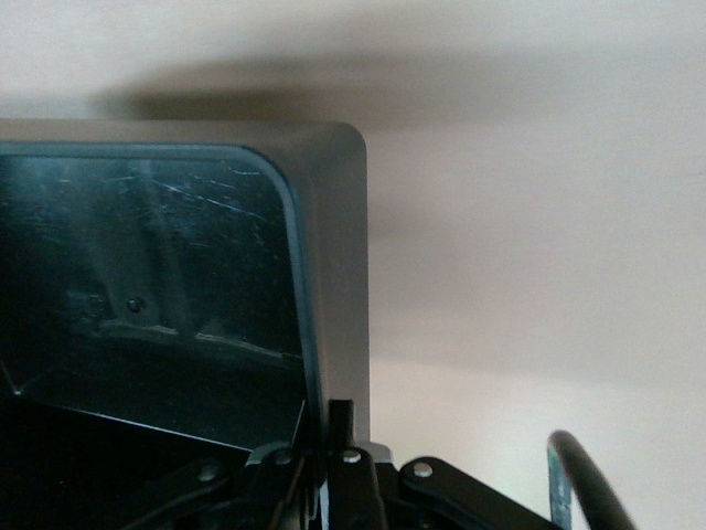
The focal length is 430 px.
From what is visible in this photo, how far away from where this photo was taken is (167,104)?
1.031ft

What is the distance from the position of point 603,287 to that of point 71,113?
17.09 inches

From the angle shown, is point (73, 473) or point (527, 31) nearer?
point (527, 31)

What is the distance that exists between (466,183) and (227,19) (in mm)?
191

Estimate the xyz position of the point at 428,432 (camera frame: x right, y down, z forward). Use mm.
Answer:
(76, 173, 446)

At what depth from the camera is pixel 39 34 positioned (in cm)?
30.7

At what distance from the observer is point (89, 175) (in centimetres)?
25.0

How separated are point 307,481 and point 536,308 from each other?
268 millimetres

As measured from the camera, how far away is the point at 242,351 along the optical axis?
0.278 m

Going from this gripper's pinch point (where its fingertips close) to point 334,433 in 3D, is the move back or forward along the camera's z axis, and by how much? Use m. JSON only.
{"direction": "back", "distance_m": 0.029}

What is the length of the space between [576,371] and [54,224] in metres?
0.409

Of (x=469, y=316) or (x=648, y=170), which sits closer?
(x=648, y=170)

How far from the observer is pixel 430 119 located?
28.0 centimetres

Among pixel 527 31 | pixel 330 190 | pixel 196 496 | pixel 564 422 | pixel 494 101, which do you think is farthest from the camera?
pixel 564 422

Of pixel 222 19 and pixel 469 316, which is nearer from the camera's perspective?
pixel 222 19

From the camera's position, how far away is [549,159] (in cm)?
27.7

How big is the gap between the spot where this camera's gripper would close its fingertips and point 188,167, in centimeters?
15.6

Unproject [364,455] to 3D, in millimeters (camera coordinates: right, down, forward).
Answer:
(2, 52, 118)

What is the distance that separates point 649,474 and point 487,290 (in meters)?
0.264

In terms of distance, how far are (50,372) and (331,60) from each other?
30.7cm

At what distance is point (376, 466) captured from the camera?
0.390 feet

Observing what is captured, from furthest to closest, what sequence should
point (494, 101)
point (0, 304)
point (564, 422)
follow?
point (564, 422) → point (0, 304) → point (494, 101)

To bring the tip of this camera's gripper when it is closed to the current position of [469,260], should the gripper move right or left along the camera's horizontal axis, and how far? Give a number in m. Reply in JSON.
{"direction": "right", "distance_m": 0.098}

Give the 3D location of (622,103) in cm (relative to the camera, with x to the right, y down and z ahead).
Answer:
(15.8, -9.7, 25.1)

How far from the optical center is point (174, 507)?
97 millimetres

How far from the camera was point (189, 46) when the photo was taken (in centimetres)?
28.9

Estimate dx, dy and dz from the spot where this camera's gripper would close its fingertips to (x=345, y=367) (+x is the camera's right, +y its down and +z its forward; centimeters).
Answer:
(0.7, -2.1, 0.0)
